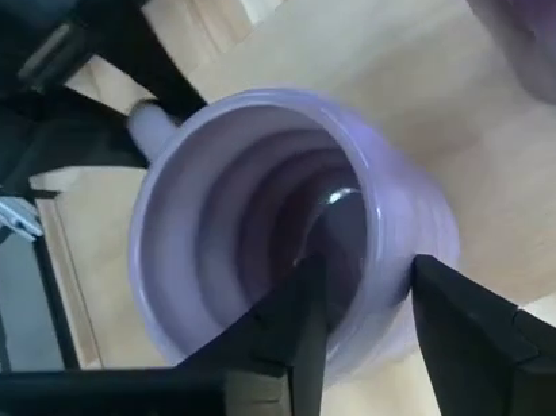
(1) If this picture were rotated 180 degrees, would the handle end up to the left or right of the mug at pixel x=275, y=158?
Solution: right
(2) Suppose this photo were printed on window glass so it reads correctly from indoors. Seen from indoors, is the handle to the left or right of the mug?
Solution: left
